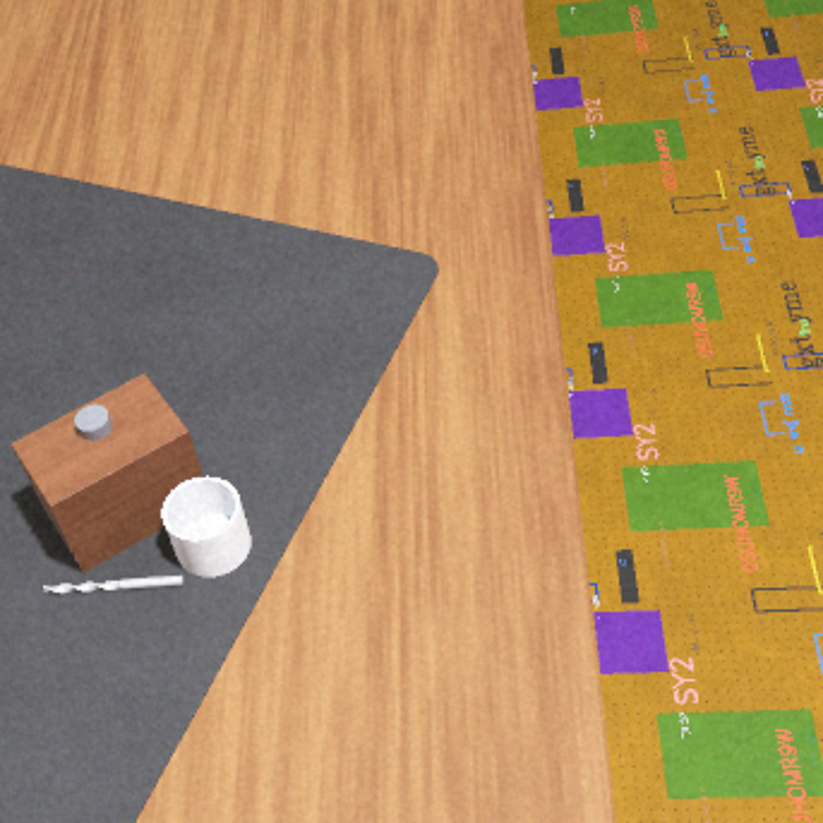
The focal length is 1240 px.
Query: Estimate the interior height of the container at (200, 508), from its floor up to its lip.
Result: 1.1 in
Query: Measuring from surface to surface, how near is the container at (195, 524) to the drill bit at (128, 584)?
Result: 0.2 in
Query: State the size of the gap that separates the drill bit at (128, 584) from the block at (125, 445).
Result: 0.3 in
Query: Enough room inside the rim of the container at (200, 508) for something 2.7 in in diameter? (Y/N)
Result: N
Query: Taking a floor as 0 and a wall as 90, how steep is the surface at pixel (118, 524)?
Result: 90°
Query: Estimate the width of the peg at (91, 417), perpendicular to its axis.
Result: 0.7 in
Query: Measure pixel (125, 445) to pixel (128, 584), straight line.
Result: 2.7 in
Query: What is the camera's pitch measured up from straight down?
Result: 41°
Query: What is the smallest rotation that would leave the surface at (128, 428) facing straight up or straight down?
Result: 0°
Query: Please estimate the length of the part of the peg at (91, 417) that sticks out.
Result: 0.3 in
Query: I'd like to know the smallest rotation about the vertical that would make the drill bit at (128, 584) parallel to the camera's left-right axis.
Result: 3°
